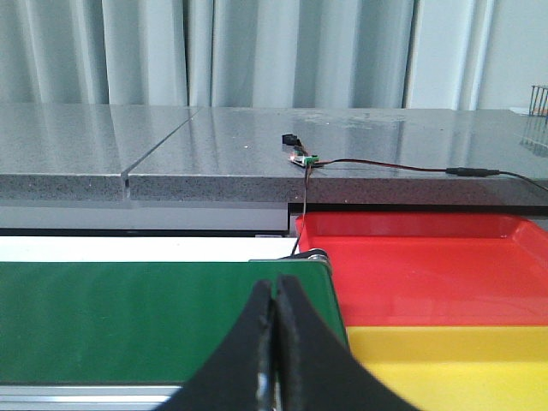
what depth is the point at column 48, row 234 at
616 millimetres
What's the camera's distance to the point at column 476, row 282?
501 millimetres
From where the camera sits, does the point at column 286, row 313 lie nearer than the point at column 521, row 92? True or false?
true
Quick one: depth of the point at column 355, row 44?
1153 millimetres
How much distance separates the camera from the point at column 430, row 39?
1142 millimetres
Find the depth of the point at column 200, row 373.
71 millimetres
